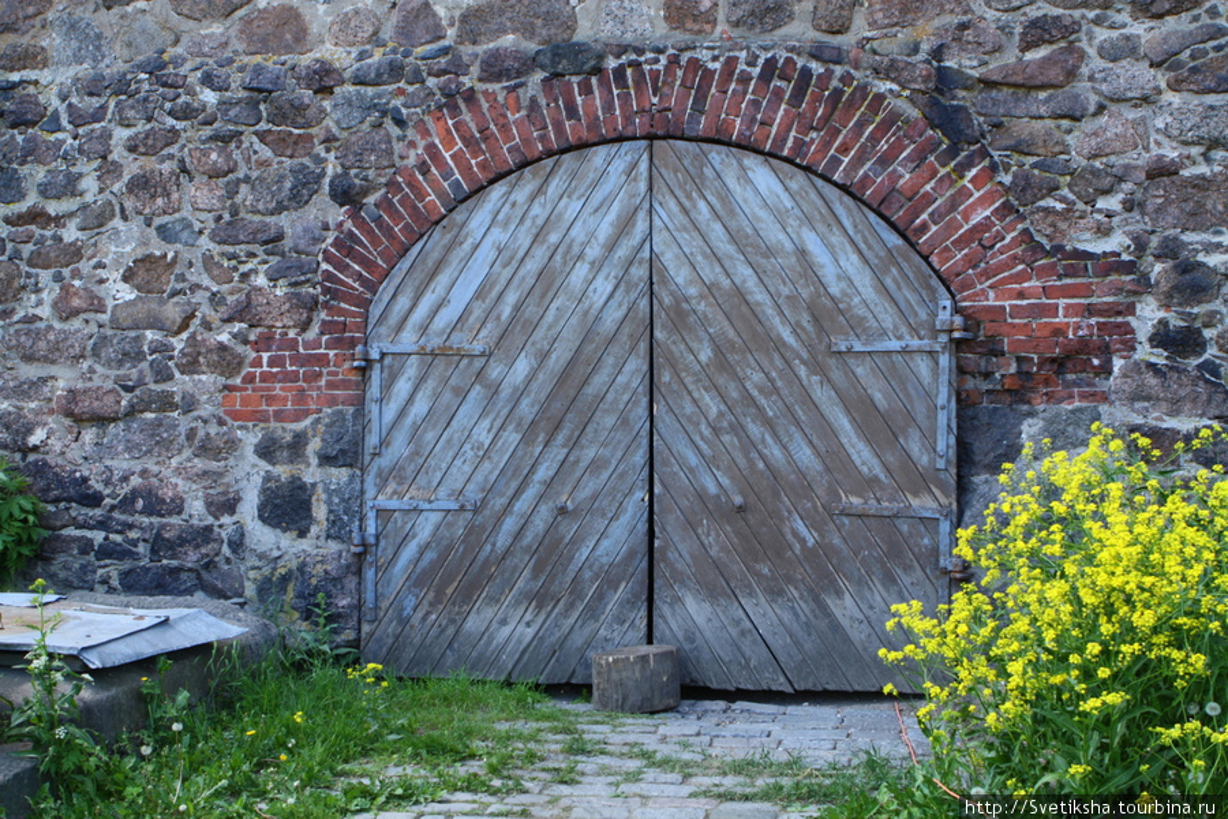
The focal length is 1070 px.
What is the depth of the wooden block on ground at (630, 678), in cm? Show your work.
Edge pixels: (592, 678), (679, 678)
Real size ≈ 37.2 cm
Size in the image = 679 - 592 = 87 px
Depth = focal length * real size / size in the image = 1070 * 37.2 / 87 = 457.5 cm
